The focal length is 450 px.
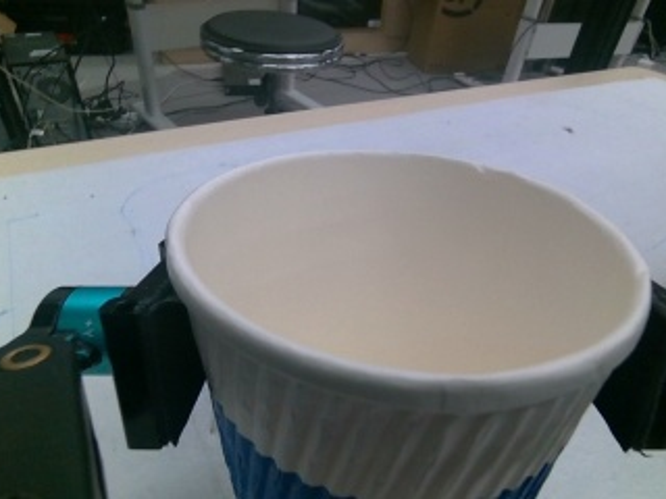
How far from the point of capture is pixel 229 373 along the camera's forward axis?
6.7 cm

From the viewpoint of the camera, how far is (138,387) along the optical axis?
0.079m

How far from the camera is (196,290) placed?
66mm

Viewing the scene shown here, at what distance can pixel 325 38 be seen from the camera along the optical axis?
994 mm

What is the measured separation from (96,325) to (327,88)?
7.463 feet

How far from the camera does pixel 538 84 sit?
1.547 feet

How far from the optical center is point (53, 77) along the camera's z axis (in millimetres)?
1321

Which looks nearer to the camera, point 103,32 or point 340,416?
point 340,416

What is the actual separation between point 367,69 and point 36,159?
2.417m

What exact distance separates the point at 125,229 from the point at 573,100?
1.386ft

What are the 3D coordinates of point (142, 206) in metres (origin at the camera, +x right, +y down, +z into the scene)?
(-0.104, -0.023, 0.250)

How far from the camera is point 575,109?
0.421m

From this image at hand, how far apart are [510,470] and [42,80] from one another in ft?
5.257

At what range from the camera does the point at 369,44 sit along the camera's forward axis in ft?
8.831

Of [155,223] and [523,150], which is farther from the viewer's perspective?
[523,150]

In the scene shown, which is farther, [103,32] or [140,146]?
[103,32]

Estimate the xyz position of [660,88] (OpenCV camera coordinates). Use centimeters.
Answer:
(37.1, -18.2, 49.9)
